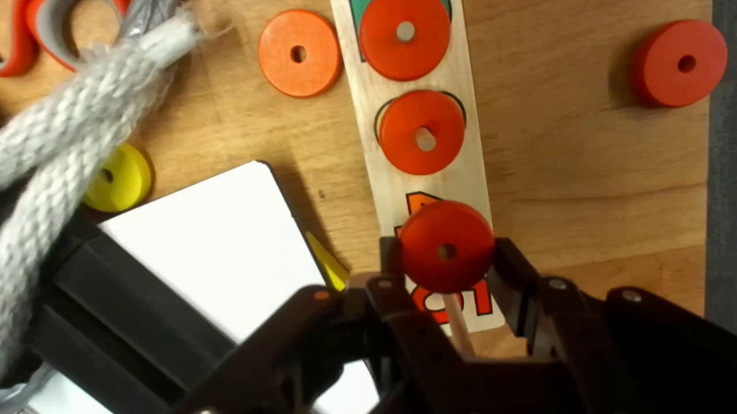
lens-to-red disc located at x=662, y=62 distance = 18.3 centimetres.
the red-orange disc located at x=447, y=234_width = 3.4 centimetres.
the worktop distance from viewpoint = 20.7 centimetres.
